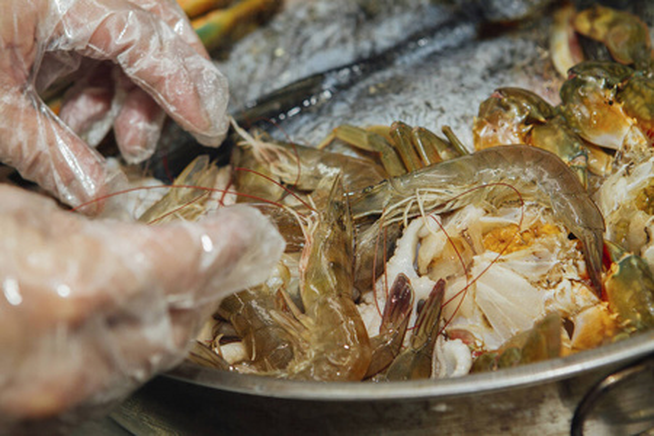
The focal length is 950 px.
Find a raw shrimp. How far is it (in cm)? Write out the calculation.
Location: (491, 172)
Edges: (355, 195), (596, 207)
Size in pixels = sqrt((596 - 355)**2 + (207 - 195)**2) = 241 px
Physical size ~ 10.5 cm
Distance from the camera = focal length * physical size / size in pixels = 950 * 10.5 / 241 = 41.4 cm
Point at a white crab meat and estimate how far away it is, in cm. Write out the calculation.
Location: (499, 275)
Edges: (397, 252), (606, 310)
Size in pixels = sqrt((606 - 397)**2 + (310 - 252)**2) = 217 px
Physical size ~ 9.0 cm
Distance from the camera = focal length * physical size / size in pixels = 950 * 9.0 / 217 = 39.4 cm
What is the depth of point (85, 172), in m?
0.422
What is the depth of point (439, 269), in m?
0.403
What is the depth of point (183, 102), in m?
0.437
